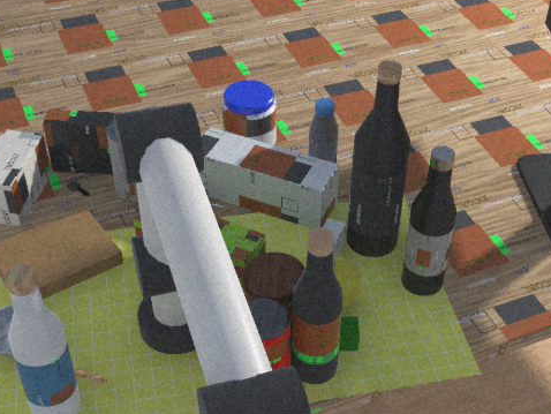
- what depth is the block seen at (349, 333) at
I need it in feet.
- About 3.8 feet.
- Depth to pixel (291, 291), please. I need it in feet.
- About 3.7 feet.
- Which is further off, the bottle seen at (40, 352) or pixel (450, 291)?
- Pixel (450, 291).
